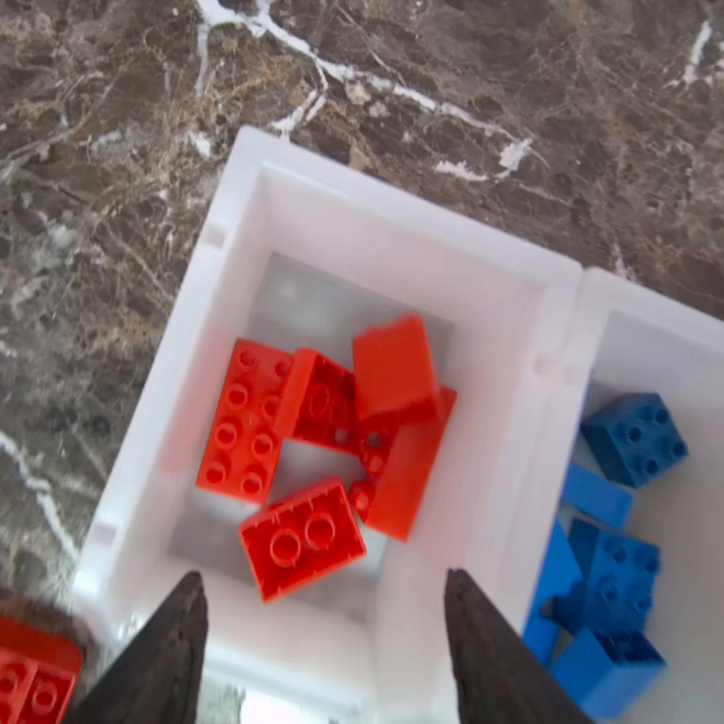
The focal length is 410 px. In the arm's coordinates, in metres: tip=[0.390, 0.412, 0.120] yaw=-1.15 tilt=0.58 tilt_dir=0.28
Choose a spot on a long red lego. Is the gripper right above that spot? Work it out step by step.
Long red lego: at (301, 539)
Where the gripper would land: (306, 507)
Gap right in the image ≈ -0.002 m
Gap up in the image ≈ -0.012 m
Image right, in the arm's axes = (cos(yaw), sin(yaw)) = (cos(-1.15), sin(-1.15)) = (0.408, -0.913)
Image up, in the arm's axes = (-sin(yaw), cos(yaw)) = (0.913, 0.408)
Move = gap right × image right + gap up × image up = -0.002 × (0.408, -0.913) + (-0.012) × (0.913, 0.408) = (-0.012, -0.003) m
New position = tip + move = (0.390, 0.412) + (-0.012, -0.003) = (0.378, 0.409) m
Length of the move = √((-0.012)² + (-0.003)²) = 0.012 m
Lined up (within 0.02 m)? 0.012 < 0.02, so yes
